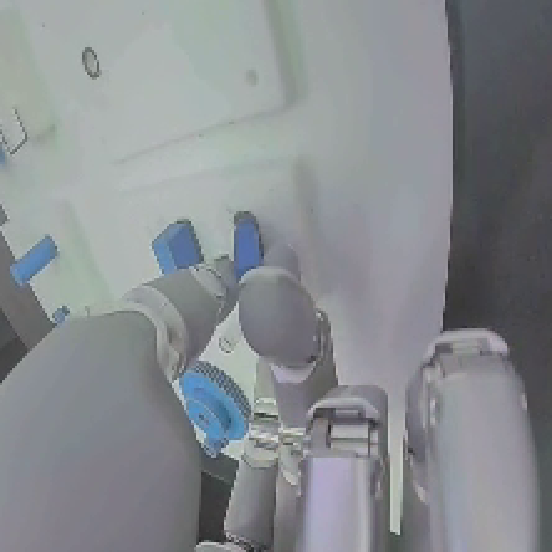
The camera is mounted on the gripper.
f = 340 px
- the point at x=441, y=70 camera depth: 0.088 metres
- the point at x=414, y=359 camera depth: 0.141 metres
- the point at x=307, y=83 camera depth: 0.107 metres
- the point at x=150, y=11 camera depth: 0.109 metres
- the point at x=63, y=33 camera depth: 0.134 metres
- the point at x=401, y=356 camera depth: 0.144 metres
